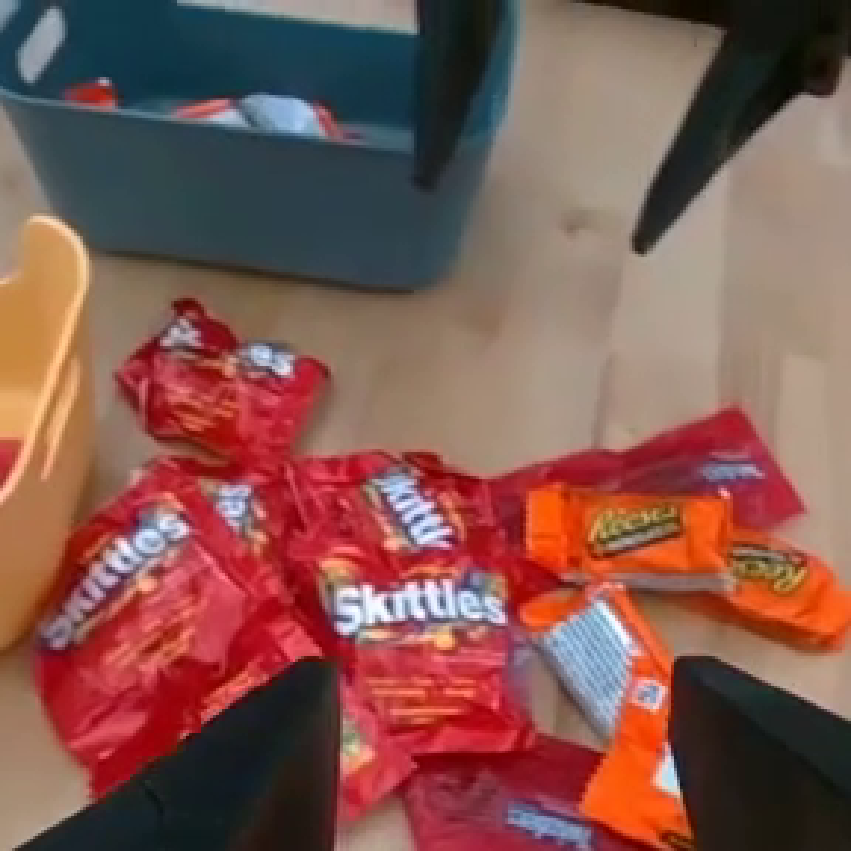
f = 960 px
Input: Is the orange packet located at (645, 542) wider than what fits between fingers that open to 4.3 cm? Reply YES or NO.
Output: NO
Input: Identify the direction, left or right, in which the orange packet must move to be horizontally centred in the picture.
Output: left
